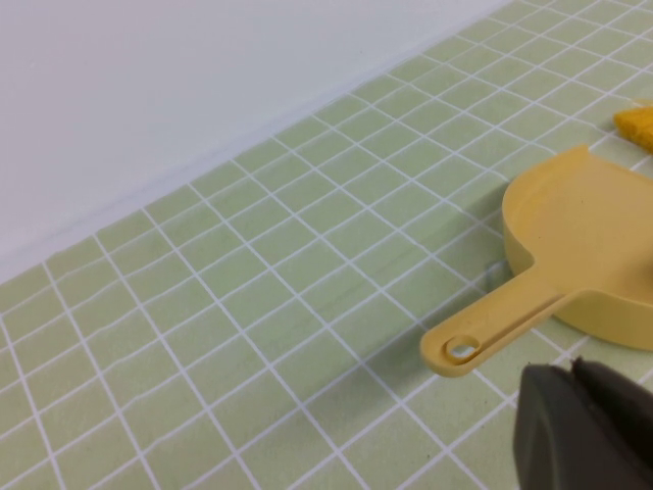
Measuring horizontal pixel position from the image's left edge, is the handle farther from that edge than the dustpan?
no
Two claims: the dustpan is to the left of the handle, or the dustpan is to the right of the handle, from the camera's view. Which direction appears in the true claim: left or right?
right
